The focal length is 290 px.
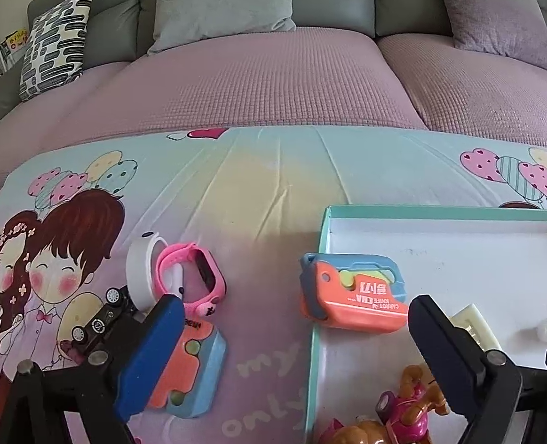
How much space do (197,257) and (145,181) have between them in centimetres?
13.1

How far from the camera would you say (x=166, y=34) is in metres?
0.61

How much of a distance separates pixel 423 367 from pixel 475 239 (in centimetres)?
12.1

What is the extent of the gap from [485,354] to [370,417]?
10.5cm

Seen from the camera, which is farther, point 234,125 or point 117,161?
point 234,125

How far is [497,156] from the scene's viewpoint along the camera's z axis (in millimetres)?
259

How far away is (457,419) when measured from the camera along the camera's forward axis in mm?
122

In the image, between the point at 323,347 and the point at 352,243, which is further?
the point at 352,243

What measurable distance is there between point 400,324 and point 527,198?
21.1 centimetres

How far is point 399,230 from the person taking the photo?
0.688ft

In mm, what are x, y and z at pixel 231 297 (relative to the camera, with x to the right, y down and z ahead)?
(-31, 55, 206)

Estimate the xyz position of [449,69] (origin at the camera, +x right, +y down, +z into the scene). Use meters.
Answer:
(0.335, -0.297, 0.426)

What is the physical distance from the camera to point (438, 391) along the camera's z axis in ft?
0.35

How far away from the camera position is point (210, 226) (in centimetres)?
24.6

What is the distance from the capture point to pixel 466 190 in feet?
0.76

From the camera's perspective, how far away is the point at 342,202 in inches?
9.55

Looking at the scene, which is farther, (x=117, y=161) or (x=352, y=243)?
(x=117, y=161)

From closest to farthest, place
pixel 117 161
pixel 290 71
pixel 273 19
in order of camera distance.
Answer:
pixel 117 161 < pixel 290 71 < pixel 273 19

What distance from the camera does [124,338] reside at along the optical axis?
8.0 centimetres

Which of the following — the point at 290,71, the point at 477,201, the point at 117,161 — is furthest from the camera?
the point at 290,71

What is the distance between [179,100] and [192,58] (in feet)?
0.65

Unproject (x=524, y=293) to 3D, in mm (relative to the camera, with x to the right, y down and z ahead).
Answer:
(198, 59, 160)

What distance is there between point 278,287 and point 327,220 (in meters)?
0.06
